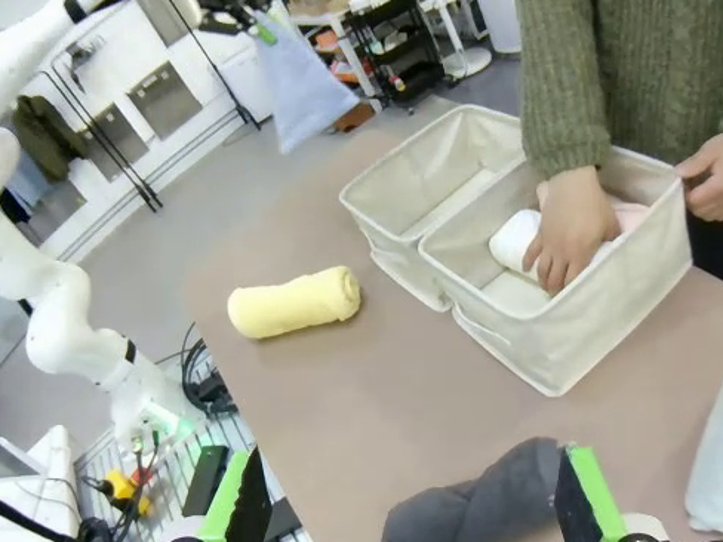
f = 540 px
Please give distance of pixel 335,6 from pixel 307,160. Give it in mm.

1018 millimeters

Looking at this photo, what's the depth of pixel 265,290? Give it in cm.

86.5 centimeters

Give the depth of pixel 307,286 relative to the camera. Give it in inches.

32.6 inches

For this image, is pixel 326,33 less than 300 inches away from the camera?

yes

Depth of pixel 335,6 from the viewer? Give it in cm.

313.9 centimeters

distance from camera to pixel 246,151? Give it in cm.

401.1 centimeters

